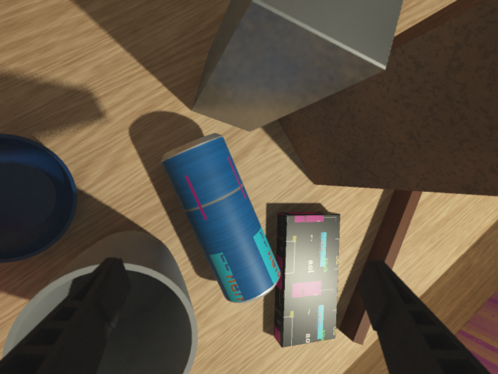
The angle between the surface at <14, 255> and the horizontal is 63 degrees.
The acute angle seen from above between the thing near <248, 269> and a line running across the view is 66 degrees.
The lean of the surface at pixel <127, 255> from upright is 0 degrees.
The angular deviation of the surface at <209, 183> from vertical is 85 degrees.
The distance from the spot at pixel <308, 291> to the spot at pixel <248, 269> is 3.4 inches.
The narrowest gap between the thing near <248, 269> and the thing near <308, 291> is 0.4 inches.
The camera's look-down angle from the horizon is 72 degrees.
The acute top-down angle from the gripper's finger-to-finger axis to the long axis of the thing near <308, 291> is 89 degrees.
